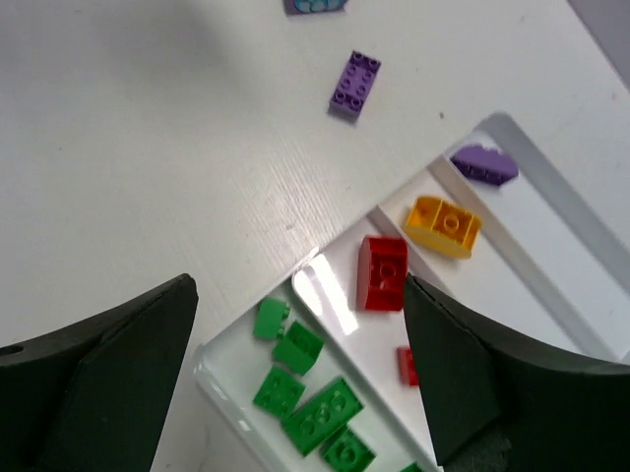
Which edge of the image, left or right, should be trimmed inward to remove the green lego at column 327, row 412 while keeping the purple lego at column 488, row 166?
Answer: left
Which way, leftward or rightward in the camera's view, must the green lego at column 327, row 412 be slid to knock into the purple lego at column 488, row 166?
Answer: rightward
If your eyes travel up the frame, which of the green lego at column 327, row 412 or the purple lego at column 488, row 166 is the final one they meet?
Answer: the purple lego
